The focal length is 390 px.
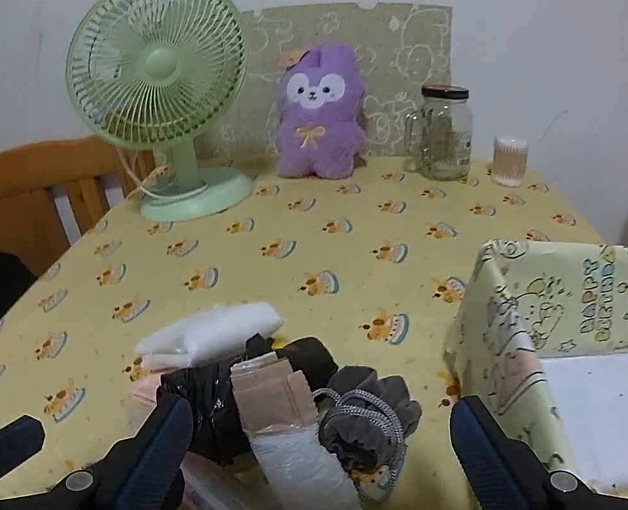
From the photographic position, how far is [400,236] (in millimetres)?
423

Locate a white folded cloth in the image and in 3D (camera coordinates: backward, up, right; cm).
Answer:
(221, 333), at (-21.2, -4.3, -5.2)

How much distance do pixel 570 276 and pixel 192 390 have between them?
0.727 feet

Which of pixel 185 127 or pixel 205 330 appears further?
pixel 185 127

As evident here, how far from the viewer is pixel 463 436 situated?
94 millimetres

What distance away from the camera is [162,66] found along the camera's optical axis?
0.373m

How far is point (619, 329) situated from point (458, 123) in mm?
399

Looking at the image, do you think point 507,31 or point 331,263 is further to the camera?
point 507,31

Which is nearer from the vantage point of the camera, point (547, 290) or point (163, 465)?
point (163, 465)

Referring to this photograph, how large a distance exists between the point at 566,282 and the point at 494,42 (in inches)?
21.42

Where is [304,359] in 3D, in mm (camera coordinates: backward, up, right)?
(-214, -58, -5)

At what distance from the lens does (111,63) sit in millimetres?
360

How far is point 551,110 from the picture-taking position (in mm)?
591

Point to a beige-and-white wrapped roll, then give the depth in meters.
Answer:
[291, 432], 0.167 meters

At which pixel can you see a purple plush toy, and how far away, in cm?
[320, 113], 56.0 cm

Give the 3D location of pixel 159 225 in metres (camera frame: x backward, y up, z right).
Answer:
(-0.505, 0.043, -0.208)

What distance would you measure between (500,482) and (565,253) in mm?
170

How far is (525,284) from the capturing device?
20.6 centimetres

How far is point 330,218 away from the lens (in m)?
0.473

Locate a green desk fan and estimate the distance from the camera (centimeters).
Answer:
[160, 81], 38.3 centimeters

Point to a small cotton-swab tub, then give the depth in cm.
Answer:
(509, 161), 53.6 cm

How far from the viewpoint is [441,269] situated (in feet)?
1.195

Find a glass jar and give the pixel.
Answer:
(441,132)
